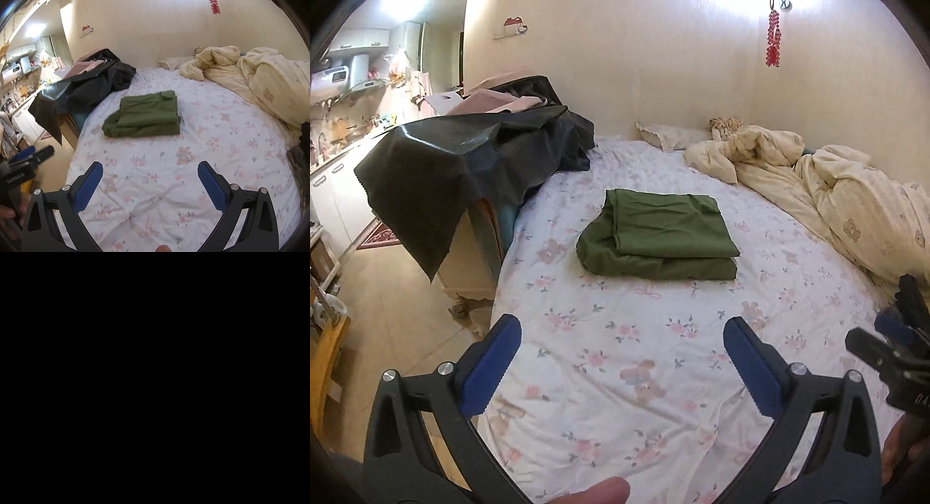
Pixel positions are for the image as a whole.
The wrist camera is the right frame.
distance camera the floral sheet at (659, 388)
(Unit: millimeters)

That's 277 mm.

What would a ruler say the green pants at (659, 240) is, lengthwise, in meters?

Estimated 0.311 m.

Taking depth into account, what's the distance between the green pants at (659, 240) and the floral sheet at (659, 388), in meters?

That's roughly 0.269 m.

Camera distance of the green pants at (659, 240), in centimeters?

Its depth is about 45.5 cm.

